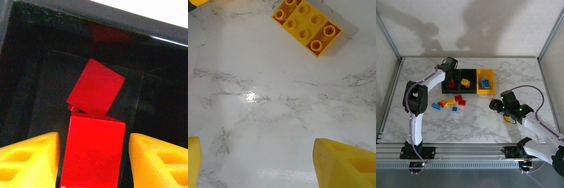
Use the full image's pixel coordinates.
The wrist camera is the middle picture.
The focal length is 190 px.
the long brick located at 307,23 lateral offset from jaws: Right by 1.8 inches
the long brick located at 307,23 distance along gripper axis: 4.1 inches
EE-frame vertical error the long brick located at 307,23: Up by 1.7 inches
